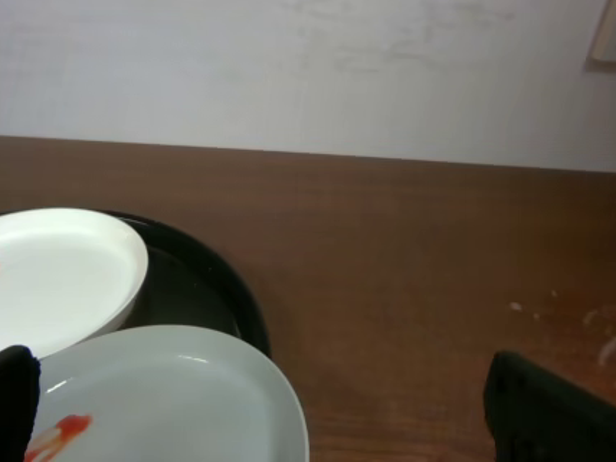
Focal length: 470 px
Input: Relative to my fingertips, how far to the side is the tray located at (195, 294) in inches? Answer in JSON. Positive means left.
Output: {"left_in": 2.0}
Input: If the gripper moves 5.6 in in the direction it points, is it still short of the white plate located at (56, 259), or not? Answer in JSON.
Output: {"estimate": true}
Input: Side of the white plate located at (56, 259) with respect to the end effector: left or right? Answer in JSON.
Output: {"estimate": "left"}
Input: Looking at this photo, what's the depth of the tray located at (195, 294) in inches? Answer in JSON.
Output: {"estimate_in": 14.5}
